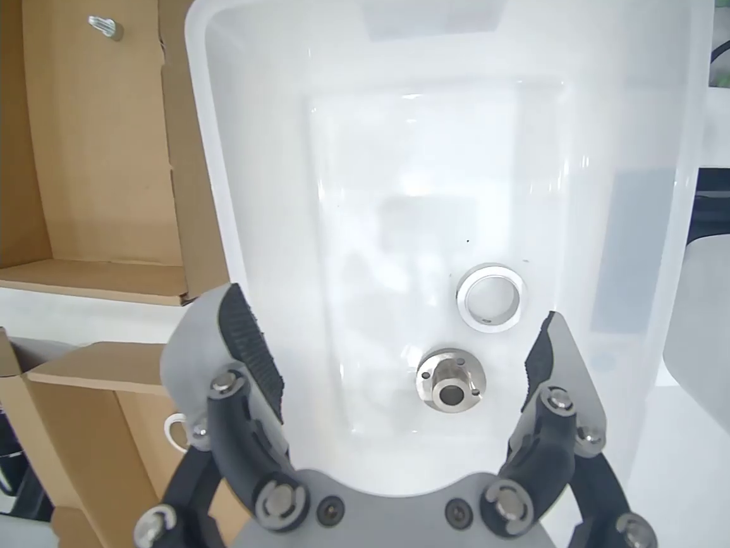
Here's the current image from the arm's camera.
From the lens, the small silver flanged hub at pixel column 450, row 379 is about 22.3cm away.
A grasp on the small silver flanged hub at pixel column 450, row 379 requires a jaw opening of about 5.5cm.
